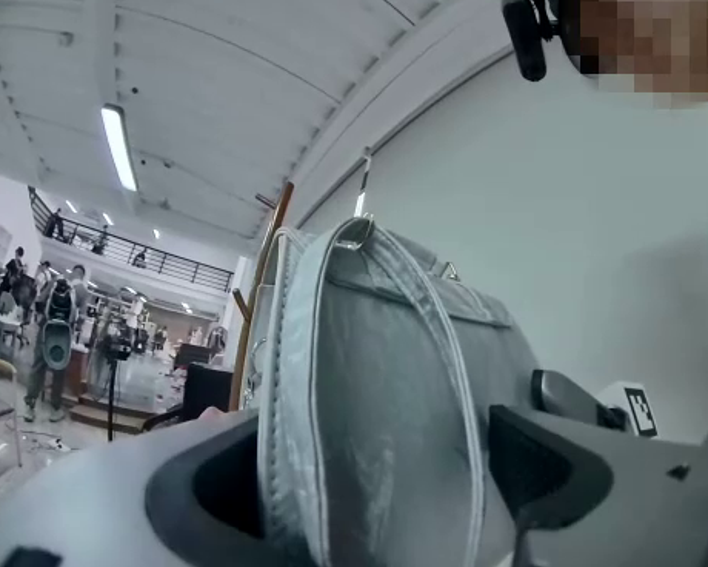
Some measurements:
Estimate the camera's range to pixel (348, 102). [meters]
Looks like 1.412 m.
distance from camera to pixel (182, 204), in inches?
Around 117.7 in.
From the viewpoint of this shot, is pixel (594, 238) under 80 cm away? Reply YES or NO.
YES.
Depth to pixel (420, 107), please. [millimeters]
Roughly 1138 mm.
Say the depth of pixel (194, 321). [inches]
Looks like 347.5 in.
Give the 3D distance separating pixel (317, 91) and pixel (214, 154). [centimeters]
roughly 133.3 cm
